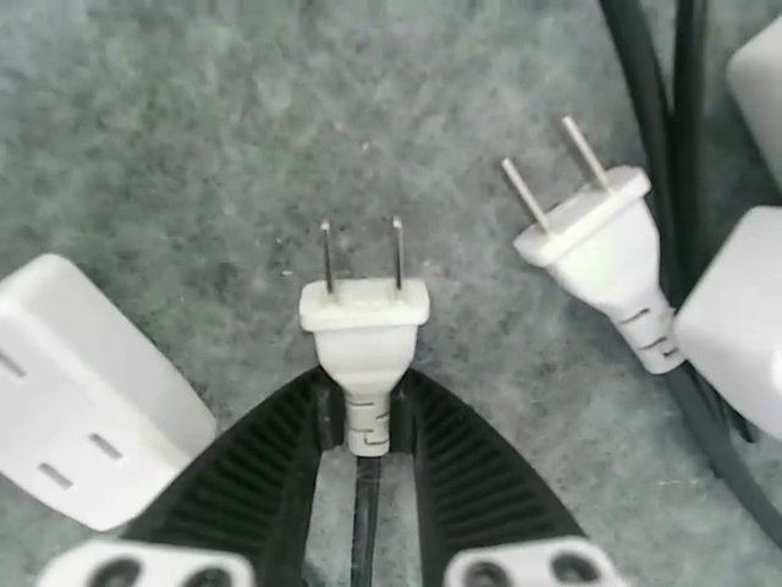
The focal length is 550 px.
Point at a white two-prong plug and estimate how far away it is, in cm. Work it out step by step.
Position in the image: (362, 321)
Edge pixels: (299, 313), (414, 347)
Span in the image = √((414 - 299)² + (347 - 313)²) = 120 px
Real span ≈ 2.4 cm
Distance from the camera = focal length × real span / span in the image = 550 × 2.4 / 120 = 11.0 cm
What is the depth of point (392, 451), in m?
0.118
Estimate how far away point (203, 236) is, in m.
0.106
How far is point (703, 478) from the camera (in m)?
0.131
